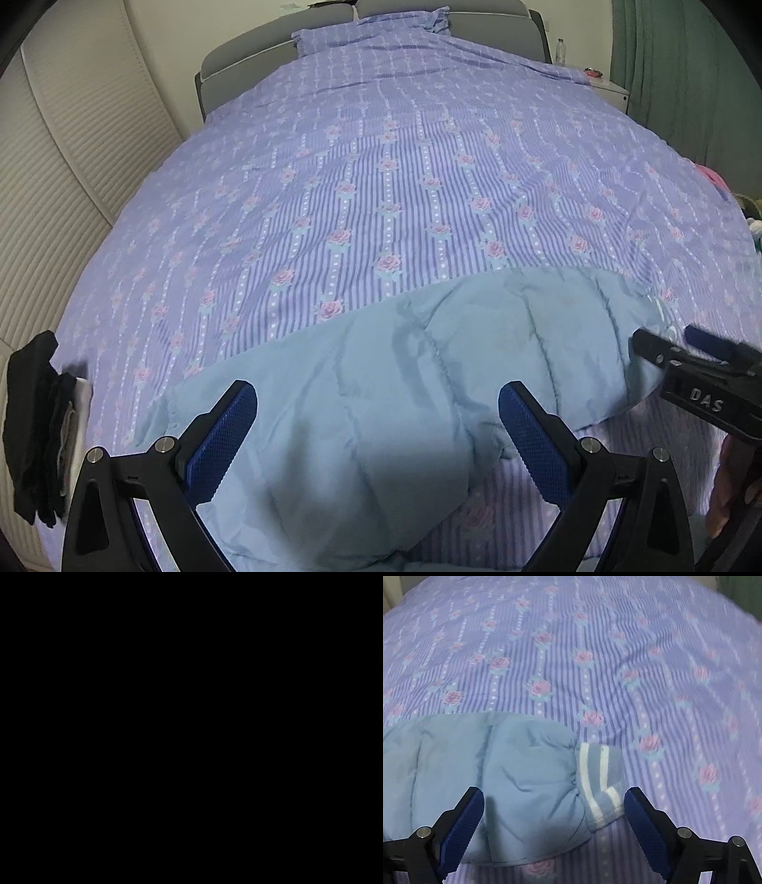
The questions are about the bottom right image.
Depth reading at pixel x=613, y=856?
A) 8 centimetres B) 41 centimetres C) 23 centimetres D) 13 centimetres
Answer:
D
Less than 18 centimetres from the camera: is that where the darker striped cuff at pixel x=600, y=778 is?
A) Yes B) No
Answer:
A
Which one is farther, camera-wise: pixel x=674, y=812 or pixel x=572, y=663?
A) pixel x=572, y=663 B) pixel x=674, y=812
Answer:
A
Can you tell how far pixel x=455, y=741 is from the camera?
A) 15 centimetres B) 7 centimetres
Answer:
A
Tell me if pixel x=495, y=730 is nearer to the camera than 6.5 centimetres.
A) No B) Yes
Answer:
A
